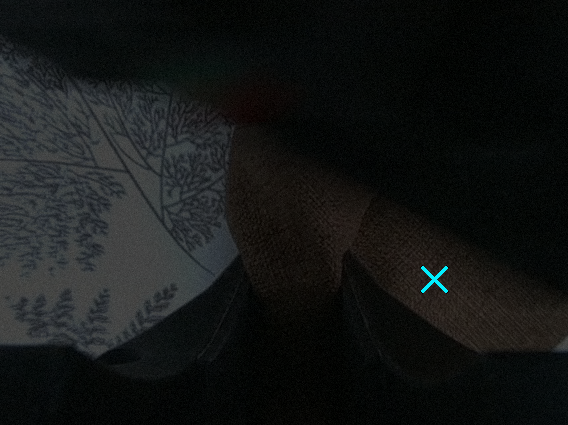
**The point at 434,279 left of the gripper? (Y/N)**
N.

